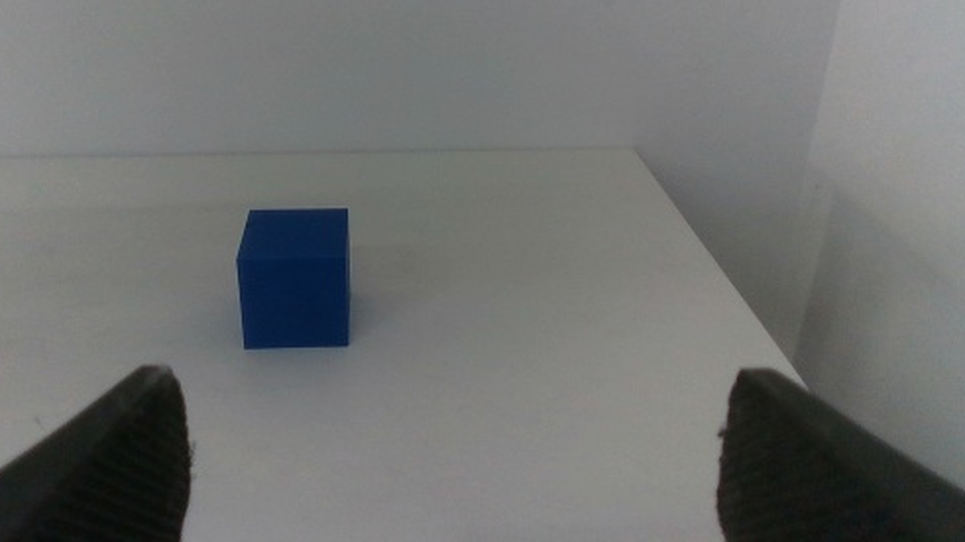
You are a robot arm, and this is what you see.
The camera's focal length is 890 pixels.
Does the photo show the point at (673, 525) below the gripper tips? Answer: Yes.
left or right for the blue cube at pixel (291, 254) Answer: Left.
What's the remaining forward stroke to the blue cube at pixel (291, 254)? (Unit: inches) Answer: About 10.7 in.
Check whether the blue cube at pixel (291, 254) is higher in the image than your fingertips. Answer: Yes.
